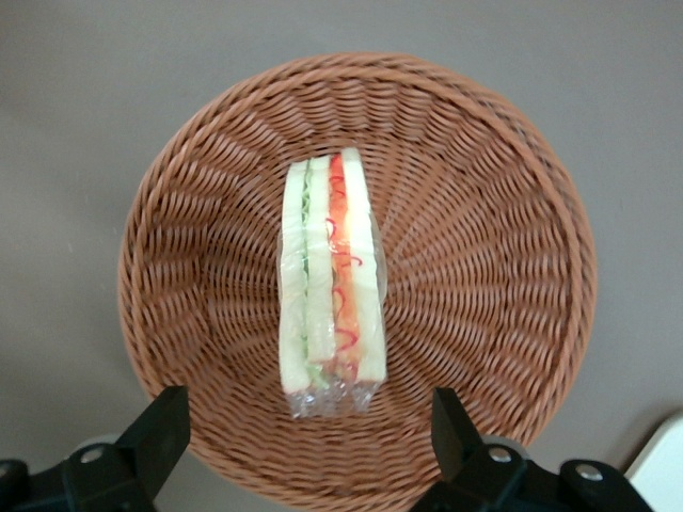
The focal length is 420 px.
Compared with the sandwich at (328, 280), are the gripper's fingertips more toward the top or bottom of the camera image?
bottom
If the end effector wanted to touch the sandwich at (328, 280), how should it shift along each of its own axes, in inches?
right: 0.2 in, up: 1.4 in and forward: 1.8 in
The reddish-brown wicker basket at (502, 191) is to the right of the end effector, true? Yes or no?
yes
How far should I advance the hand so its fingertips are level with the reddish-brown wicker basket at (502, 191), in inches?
4.7 in
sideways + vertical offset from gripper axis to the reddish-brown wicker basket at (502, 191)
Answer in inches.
right: 4.5 in and up: 3.1 in
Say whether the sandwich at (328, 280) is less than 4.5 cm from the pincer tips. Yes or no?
no
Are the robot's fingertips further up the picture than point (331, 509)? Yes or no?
yes
